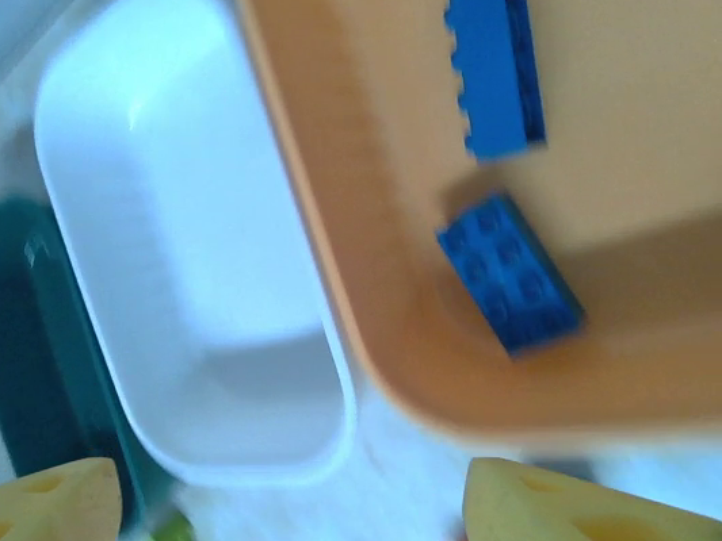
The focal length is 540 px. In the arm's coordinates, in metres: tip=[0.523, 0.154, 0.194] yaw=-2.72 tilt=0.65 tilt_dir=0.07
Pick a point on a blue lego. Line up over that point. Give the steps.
Blue lego: at (488, 12)
Where the gripper would land: (513, 292)
Gap right in the image ≈ -0.015 m
Gap up in the image ≈ 0.105 m
Image right, in the arm's axes = (cos(yaw), sin(yaw)) = (cos(-2.72), sin(-2.72)) = (-0.912, -0.409)
Image up, in the arm's axes = (-sin(yaw), cos(yaw)) = (0.409, -0.912)
Move = gap right × image right + gap up × image up = -0.015 × (-0.912, -0.409) + 0.105 × (0.409, -0.912) = (0.057, -0.090) m
New position = tip + move = (0.523, 0.154) + (0.057, -0.090) = (0.580, 0.064) m
Length of the move = √(0.057² + (-0.090)²) = 0.107 m
Lined up before moving (within 0.02 m)? 0.107 ≥ 0.02, so no
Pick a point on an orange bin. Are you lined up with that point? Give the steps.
Orange bin: at (350, 39)
Where the gripper would land: (513, 292)
Gap right in the image ≈ -0.085 m
Gap up in the image ≈ 0.107 m
Image right, in the arm's axes = (cos(yaw), sin(yaw)) = (cos(-2.72), sin(-2.72)) = (-0.912, -0.409)
Image up, in the arm's axes = (-sin(yaw), cos(yaw)) = (0.409, -0.912)
Move = gap right × image right + gap up × image up = -0.085 × (-0.912, -0.409) + 0.107 × (0.409, -0.912) = (0.121, -0.063) m
New position = tip + move = (0.523, 0.154) + (0.121, -0.063) = (0.644, 0.091) m
Length of the move = √(0.121² + (-0.063)²) = 0.136 m
Lined up (within 0.02 m)? 0.136 ≥ 0.02, so no
